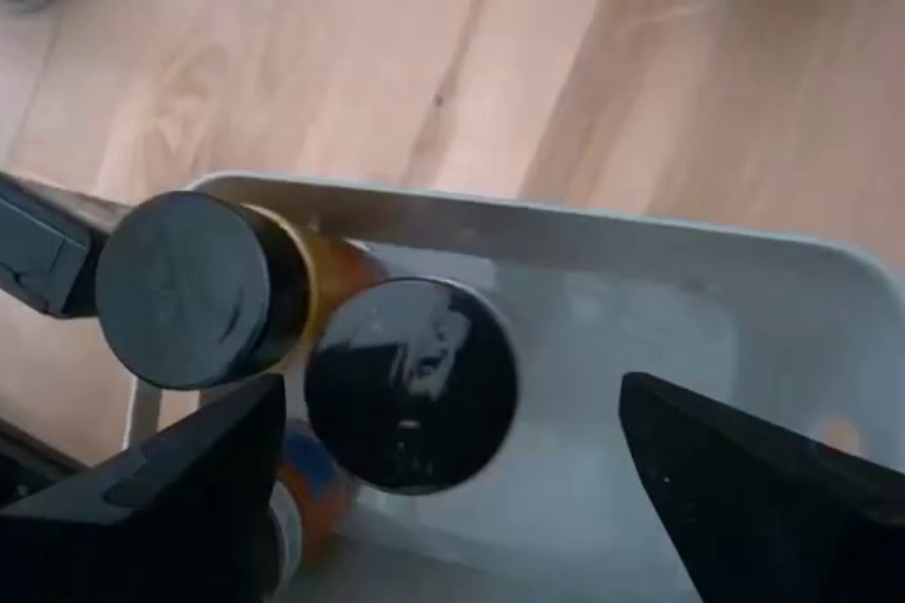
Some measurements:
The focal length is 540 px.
How far left or right of the fingertips is the white bin at 796,319 in millimeters? Answer in a sentence.
Answer: My estimate is 134 mm right.
What advance is still needed to bring the fingertips level with the white bin at 796,319 in millimeters? Answer in a sentence.
Answer: I'd say 85 mm.
